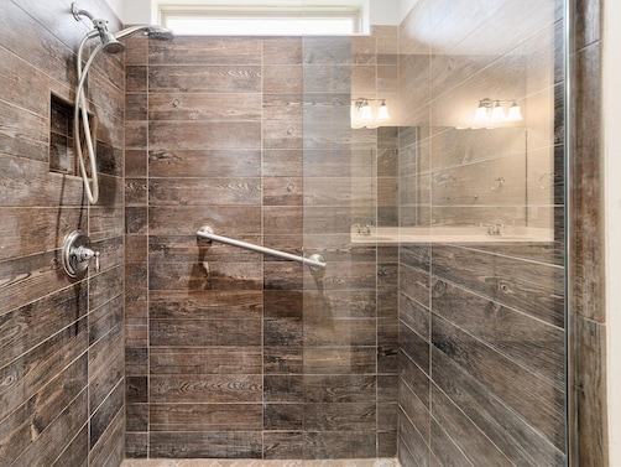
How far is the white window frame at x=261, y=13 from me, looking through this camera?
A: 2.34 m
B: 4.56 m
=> A: 2.34 m
